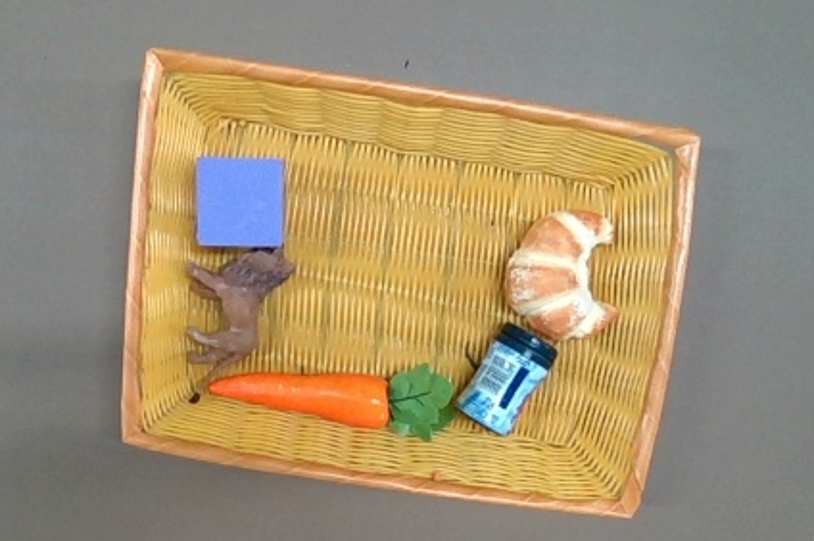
Which is narrower in reality: the yellow basket located at (415, 187) or the small bottle? the small bottle
Which horizontal direction does the tan bun-like toy take toward the yellow basket located at (415, 187) in this image, right or left? left
What camera-frame translation would place the small bottle located at (519, 361) exactly where the yellow basket located at (415, 187) is (left/right, up/down, forward/back)? left 0.076 m, up 0.136 m, forward 0.023 m
Relative to where the tan bun-like toy is in the frame, is the yellow basket located at (415, 187) up or down? up
